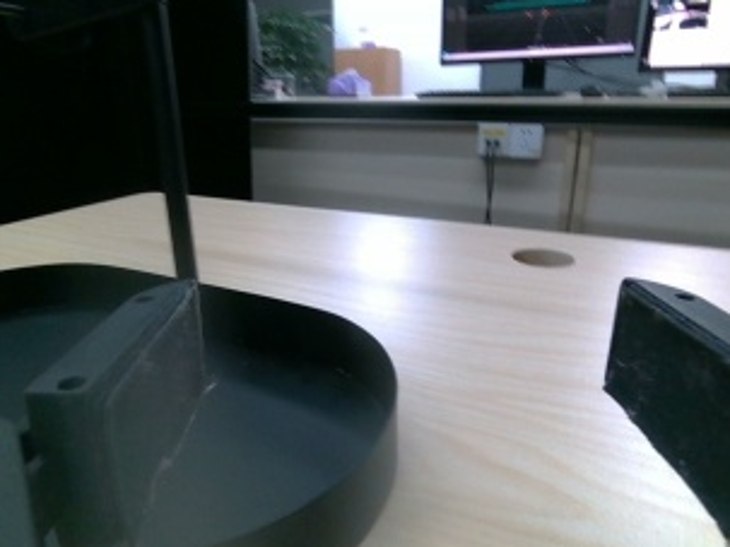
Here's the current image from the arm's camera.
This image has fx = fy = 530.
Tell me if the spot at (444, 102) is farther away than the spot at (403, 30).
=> no
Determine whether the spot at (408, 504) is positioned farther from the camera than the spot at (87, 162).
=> no
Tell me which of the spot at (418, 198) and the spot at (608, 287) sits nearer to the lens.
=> spot at (608, 287)
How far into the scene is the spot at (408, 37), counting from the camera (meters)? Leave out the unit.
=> 2.32
